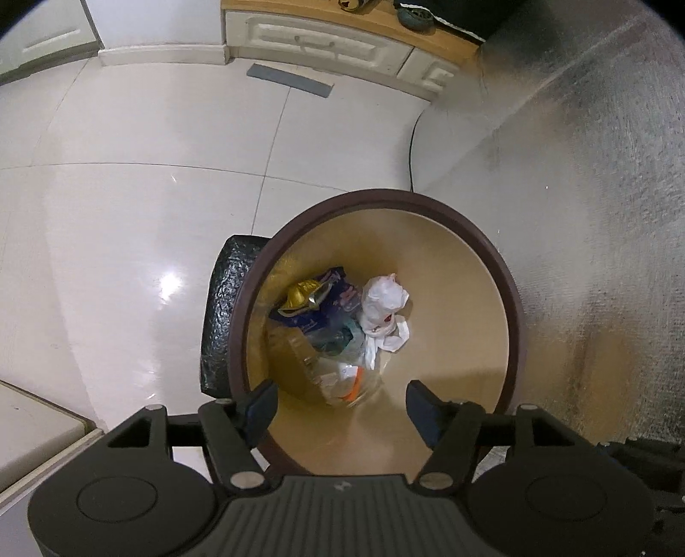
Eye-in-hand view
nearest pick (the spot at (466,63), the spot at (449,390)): the spot at (449,390)
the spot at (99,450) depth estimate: 5.8 centimeters
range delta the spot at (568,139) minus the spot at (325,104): -46.8 centimeters
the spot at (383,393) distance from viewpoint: 43.2 centimeters
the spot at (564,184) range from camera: 28.3 centimeters
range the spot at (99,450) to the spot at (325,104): 91.0 centimeters
